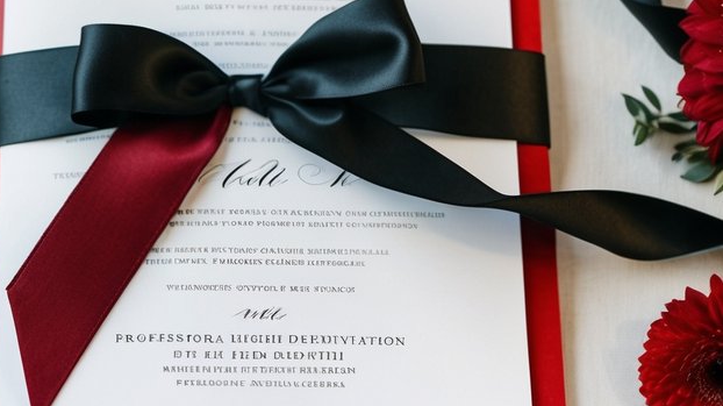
- true width of the burgundy satin ribbon at x=102, y=242: 2.7 cm
- the burgundy satin ribbon at x=102, y=242 long side: 9.5 cm
- the burgundy satin ribbon at x=102, y=242 depth: 57.3 cm
- the red card border at x=530, y=178 depth estimate: 59.1 cm
- estimated depth of the wedding program card at x=271, y=233: 57.9 cm
